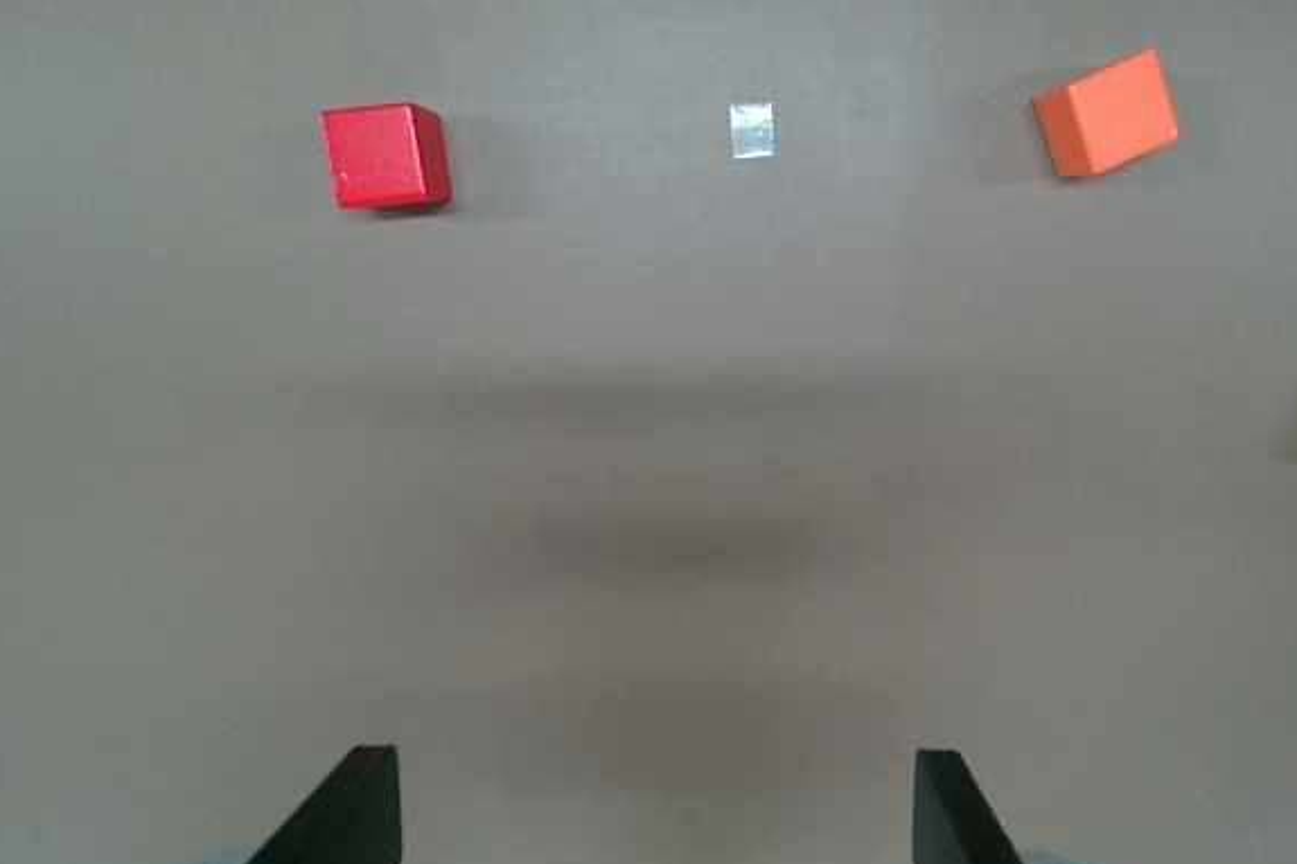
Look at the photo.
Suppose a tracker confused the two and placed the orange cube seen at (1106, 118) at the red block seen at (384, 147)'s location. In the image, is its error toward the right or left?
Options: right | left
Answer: left
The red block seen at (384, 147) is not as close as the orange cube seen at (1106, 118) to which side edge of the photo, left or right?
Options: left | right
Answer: right
